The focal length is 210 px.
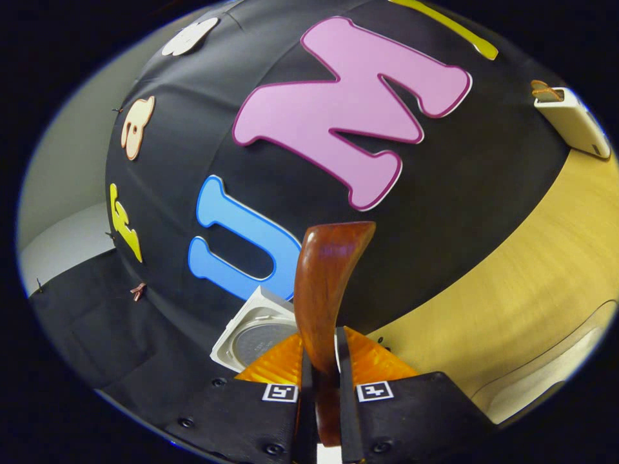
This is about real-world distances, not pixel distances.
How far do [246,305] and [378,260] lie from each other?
25.7 cm

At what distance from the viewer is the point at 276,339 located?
295 mm

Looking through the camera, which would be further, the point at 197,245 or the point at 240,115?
the point at 197,245

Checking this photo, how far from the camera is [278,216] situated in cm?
37.1

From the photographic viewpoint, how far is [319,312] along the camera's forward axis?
3.33 inches

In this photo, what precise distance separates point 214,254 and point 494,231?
62.9cm

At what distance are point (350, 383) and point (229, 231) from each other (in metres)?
0.397

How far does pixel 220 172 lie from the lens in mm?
359

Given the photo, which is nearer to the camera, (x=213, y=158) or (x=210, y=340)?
(x=213, y=158)

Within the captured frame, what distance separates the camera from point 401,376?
0.214 feet

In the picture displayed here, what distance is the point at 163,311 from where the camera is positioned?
0.683 meters

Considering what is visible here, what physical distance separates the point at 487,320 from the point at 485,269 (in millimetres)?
158

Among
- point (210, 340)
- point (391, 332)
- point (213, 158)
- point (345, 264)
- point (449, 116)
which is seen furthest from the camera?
point (210, 340)

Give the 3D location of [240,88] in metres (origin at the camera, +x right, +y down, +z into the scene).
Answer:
(-0.129, -0.298, 0.277)

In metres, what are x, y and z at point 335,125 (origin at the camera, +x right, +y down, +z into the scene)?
(0.038, -0.185, 0.279)

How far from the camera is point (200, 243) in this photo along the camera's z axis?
0.441m

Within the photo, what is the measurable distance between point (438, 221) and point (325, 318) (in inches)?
13.21

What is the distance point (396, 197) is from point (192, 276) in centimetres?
55.1

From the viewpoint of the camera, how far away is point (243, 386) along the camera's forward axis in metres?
0.058

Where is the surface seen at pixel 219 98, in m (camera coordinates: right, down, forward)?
(-0.178, -0.293, 0.294)

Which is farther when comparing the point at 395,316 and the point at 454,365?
the point at 395,316

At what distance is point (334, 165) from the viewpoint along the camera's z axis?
31.0 cm

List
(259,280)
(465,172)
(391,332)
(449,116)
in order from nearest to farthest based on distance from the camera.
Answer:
1. (449,116)
2. (465,172)
3. (259,280)
4. (391,332)
